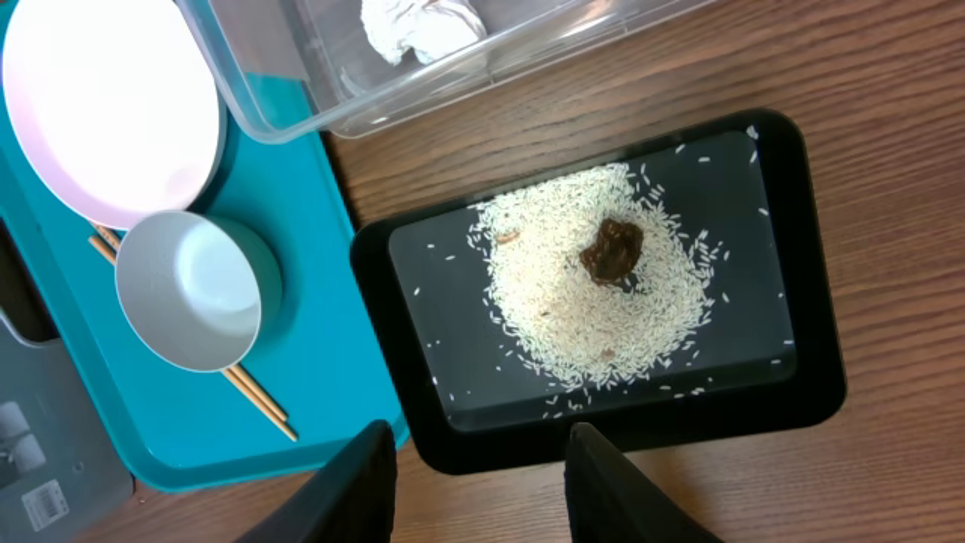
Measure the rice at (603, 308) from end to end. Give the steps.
Actual size ≈ 14.6 cm
Opposite edges: (564, 177), (625, 381)
Apparent size = sqrt((625 - 564)^2 + (381 - 177)^2) = 213 px
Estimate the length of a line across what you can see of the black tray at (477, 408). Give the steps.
Actual size ≈ 27.6 cm
Opposite edges: (378, 337), (823, 260)
Apparent size = sqrt((823 - 378)^2 + (337 - 260)^2) = 452 px
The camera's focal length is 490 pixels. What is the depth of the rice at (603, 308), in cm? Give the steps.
Distance = focal length * actual size / apparent size = 490 * 14.6 / 213 = 33.6 cm
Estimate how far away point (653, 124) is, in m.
0.300
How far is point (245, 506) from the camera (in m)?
0.449
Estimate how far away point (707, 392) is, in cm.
32.9
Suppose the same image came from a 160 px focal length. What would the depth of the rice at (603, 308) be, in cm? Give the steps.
Distance = focal length * actual size / apparent size = 160 * 14.6 / 213 = 11.0 cm
